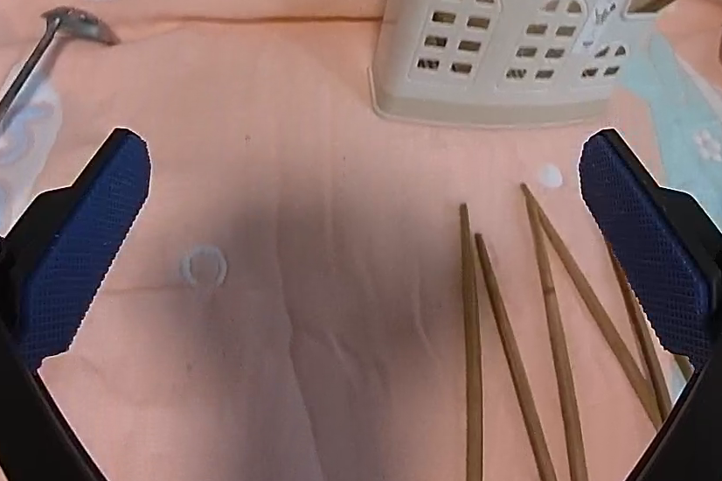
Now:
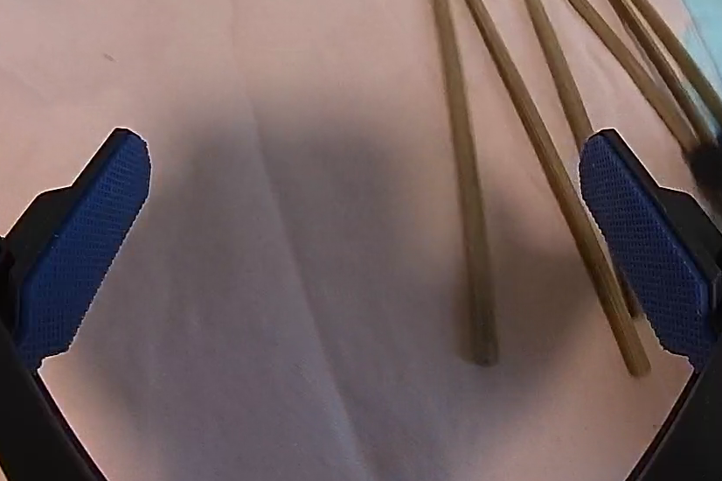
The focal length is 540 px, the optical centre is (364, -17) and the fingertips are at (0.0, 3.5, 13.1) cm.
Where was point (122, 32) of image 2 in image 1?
[197, 344]
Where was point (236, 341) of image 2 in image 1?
out of view
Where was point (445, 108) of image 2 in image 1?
[464, 438]
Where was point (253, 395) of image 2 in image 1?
out of view
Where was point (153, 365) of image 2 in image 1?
out of view
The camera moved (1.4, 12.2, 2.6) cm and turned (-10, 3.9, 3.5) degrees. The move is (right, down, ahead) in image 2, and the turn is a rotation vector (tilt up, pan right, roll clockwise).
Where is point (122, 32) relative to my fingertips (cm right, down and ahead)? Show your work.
Same point in image 1: (197, 344)
Lens distortion: too large to triangulate
Depth ≈ 20.6 cm
Right of the camera ≈ -10.0 cm
Down from the camera ≈ 2.0 cm
From the fingertips = (right, down, depth) - fingertips = (-10.0, 2.0, 20.6) - (0.0, 3.5, 13.1) = (-10.0, -1.5, 7.5) cm
Would closing now pinch that exact spot? no
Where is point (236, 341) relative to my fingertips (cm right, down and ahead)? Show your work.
Same point in image 1: out of view, so can't triangulate
Depth ≈ 13.0 cm
Right of the camera ≈ -3.8 cm
Down from the camera ≈ 10.5 cm
From the fingertips = (right, down, depth) - fingertips = (-3.8, 10.5, 13.0) - (0.0, 3.5, 13.1) = (-3.8, 7.0, -0.1) cm
Would closing now pinch that exact spot? no
